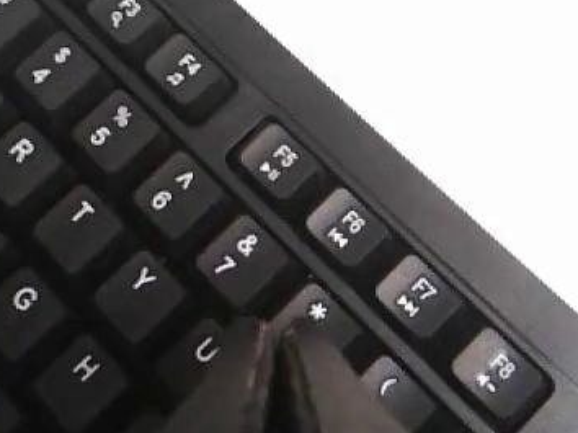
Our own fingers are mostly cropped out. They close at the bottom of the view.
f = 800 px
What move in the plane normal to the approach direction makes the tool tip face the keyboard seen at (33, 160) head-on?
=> 4.8 cm to the left / 2.2 cm up
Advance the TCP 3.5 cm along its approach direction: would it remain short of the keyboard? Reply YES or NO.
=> YES
